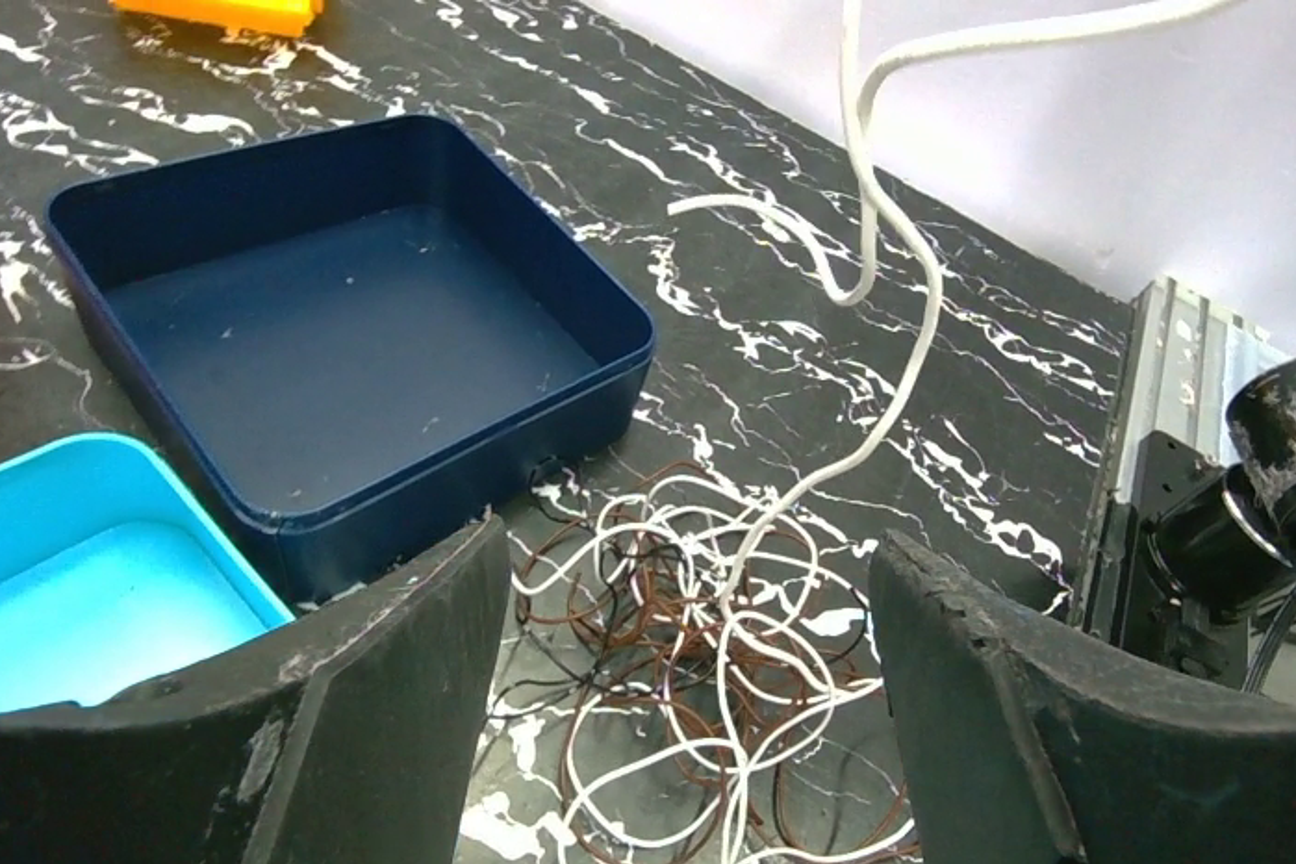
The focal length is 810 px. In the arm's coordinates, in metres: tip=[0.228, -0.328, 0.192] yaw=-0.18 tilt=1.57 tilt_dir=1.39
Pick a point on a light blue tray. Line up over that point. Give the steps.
Light blue tray: pixel (95, 588)
Where the gripper would land: (546, 810)
Error right in the image: about -0.166 m
Error up in the image: about 0.058 m
Image right, in the arm's axes = (cos(yaw), sin(yaw)) = (cos(-0.18), sin(-0.18)) = (0.984, -0.179)
Image up, in the arm's axes = (-sin(yaw), cos(yaw)) = (0.179, 0.984)
Move = error right * image right + error up * image up = -0.166 * (0.984, -0.179) + 0.058 * (0.179, 0.984) = (-0.153, 0.087) m
New position = tip + move = (0.228, -0.328) + (-0.153, 0.087) = (0.075, -0.241) m
Distance to move = sqrt((-0.153)^2 + 0.087^2) = 0.176 m
Lined up before the move (within 0.02 m)? 0.176 >= 0.02, so no
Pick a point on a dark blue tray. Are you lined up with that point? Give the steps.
Dark blue tray: pixel (368, 338)
Where the gripper would land: (546, 810)
Error right in the image: about -0.110 m
Error up in the image: about 0.200 m
Image right, in the arm's axes = (cos(yaw), sin(yaw)) = (cos(-0.18), sin(-0.18)) = (0.984, -0.179)
Image up, in the arm's axes = (-sin(yaw), cos(yaw)) = (0.179, 0.984)
Move = error right * image right + error up * image up = -0.110 * (0.984, -0.179) + 0.200 * (0.179, 0.984) = (-0.072, 0.216) m
New position = tip + move = (0.228, -0.328) + (-0.072, 0.216) = (0.156, -0.112) m
Distance to move = sqrt((-0.072)^2 + 0.216^2) = 0.228 m
Lined up (within 0.02 m)? 0.228 >= 0.02, so no
